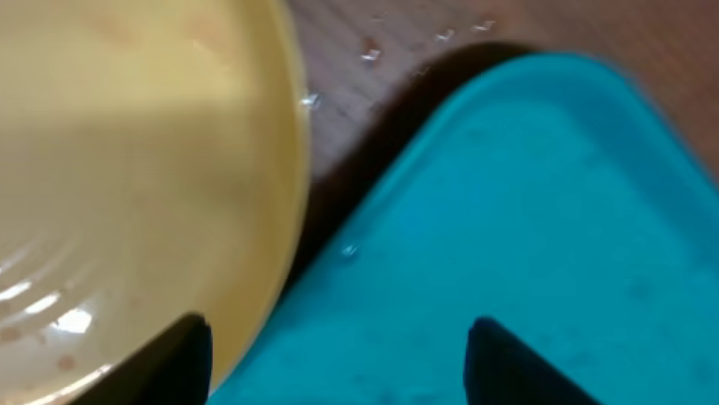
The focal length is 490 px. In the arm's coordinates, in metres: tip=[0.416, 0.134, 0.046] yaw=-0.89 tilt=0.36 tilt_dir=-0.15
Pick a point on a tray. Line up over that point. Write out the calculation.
Tray: pixel (562, 240)
Spot straight below the gripper: (299, 265)
Offset right in the picture ≈ 0.099 m
Offset up in the picture ≈ -0.008 m, after correcting for the viewing angle (in raw pixels, the point is above the landing spot)
Picture right, in the arm's axes = (cos(yaw), sin(yaw)) = (cos(-0.89), sin(-0.89)) = (0.629, -0.777)
Picture up, in the arm's axes = (-sin(yaw), cos(yaw)) = (0.777, 0.629)
Move = offset right · picture right + offset up · picture up = 0.099 · (0.629, -0.777) + (-0.008) · (0.777, 0.629) = (0.056, -0.082) m
Goal = tip + move = (0.416, 0.134) + (0.056, -0.082) = (0.472, 0.052) m
Length of the move = √(0.056² + (-0.082)²) = 0.099 m
Lined up before the move (within 0.02 m)? 0.099 ≥ 0.02, so no
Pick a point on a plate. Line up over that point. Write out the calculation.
Plate: pixel (38, 120)
Spot straight below the gripper: (299, 265)
Offset right in the picture ≈ -0.063 m
Offset up in the picture ≈ 0.038 m
Picture right, in the arm's axes = (cos(yaw), sin(yaw)) = (cos(-0.89), sin(-0.89)) = (0.629, -0.777)
Picture up, in the arm's axes = (-sin(yaw), cos(yaw)) = (0.777, 0.629)
Move = offset right · picture right + offset up · picture up = -0.063 · (0.629, -0.777) + 0.038 · (0.777, 0.629) = (-0.010, 0.073) m
Goal = tip + move = (0.416, 0.134) + (-0.010, 0.073) = (0.406, 0.207) m
Length of the move = √((-0.010)² + 0.073²) = 0.074 m
Lined up before the move (within 0.02 m)? 0.074 ≥ 0.02, so no
